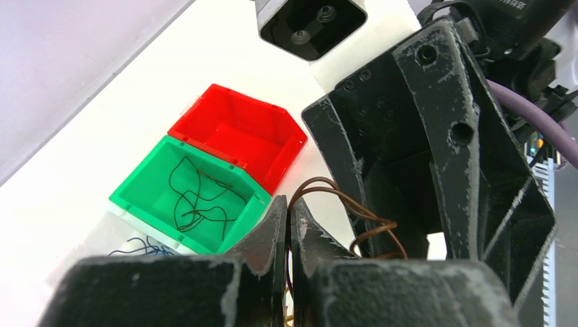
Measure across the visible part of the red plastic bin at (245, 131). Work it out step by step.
Physical size ~ 18.1 cm
Edges: (194, 103), (292, 160)
Size in the image = sqrt((292 - 194)**2 + (160 - 103)**2) = 113 px
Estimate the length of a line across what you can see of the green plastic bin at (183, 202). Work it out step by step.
Physical size ~ 11.9 cm
Edges: (167, 235), (215, 157)
Size in the image = sqrt((215 - 167)**2 + (235 - 157)**2) = 92 px
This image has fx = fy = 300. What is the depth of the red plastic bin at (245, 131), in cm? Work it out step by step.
Depth = focal length * physical size / size in the image = 300 * 18.1 / 113 = 48.1 cm
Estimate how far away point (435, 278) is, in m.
0.032
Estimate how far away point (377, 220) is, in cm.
13.0
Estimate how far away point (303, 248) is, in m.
0.082
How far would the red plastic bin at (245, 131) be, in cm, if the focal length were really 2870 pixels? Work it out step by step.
Depth = focal length * physical size / size in the image = 2870 * 18.1 / 113 = 459.7 cm
